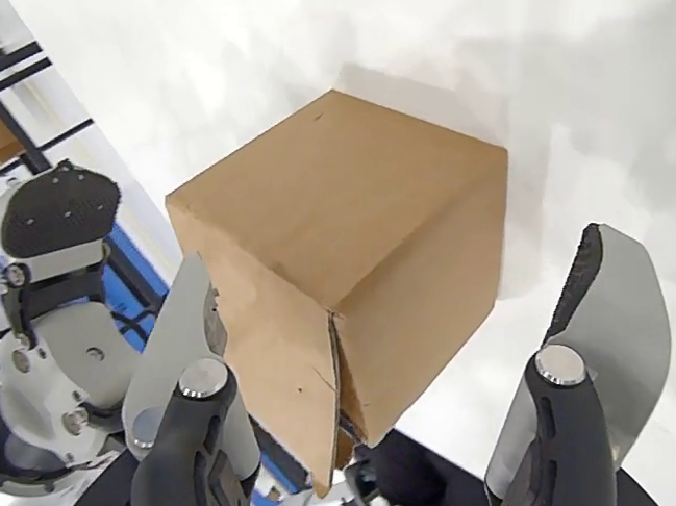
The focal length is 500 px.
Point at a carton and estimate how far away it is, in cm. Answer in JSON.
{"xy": [357, 214], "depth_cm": 14.1}
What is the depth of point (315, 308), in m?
0.123
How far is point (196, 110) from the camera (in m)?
0.311
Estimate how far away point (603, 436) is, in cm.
7.0
